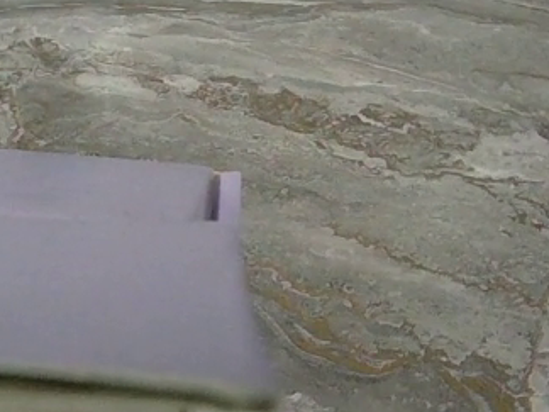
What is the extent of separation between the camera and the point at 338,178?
0.864 feet

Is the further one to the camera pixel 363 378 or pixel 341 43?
pixel 341 43

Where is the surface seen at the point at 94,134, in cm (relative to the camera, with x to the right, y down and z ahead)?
(-7.4, -2.9, 26.6)

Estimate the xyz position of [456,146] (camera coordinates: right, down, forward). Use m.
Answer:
(0.074, -0.024, 0.288)

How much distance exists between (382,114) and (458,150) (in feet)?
0.116

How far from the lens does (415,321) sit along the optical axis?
0.713ft

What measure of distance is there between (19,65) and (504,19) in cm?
25.3

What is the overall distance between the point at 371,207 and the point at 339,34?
0.127 meters

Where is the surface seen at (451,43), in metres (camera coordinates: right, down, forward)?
(0.087, -0.081, 0.351)

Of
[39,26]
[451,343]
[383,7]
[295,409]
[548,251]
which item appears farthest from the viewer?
[383,7]

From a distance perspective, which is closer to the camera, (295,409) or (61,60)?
(295,409)

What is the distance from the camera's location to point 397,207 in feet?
0.839

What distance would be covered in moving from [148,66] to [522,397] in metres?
0.206

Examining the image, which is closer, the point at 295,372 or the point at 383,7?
the point at 295,372

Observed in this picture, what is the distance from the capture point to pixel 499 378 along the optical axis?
0.674ft

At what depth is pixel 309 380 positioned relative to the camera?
195 millimetres

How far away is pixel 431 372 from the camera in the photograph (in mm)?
204

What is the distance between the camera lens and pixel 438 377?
203 mm

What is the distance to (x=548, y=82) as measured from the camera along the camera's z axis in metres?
0.333

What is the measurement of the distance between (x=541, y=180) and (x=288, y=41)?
13.4 cm

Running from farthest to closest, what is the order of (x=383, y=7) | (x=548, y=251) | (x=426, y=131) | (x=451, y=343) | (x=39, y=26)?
(x=383, y=7)
(x=39, y=26)
(x=426, y=131)
(x=548, y=251)
(x=451, y=343)

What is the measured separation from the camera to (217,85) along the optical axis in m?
0.301

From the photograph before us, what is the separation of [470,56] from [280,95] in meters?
0.104
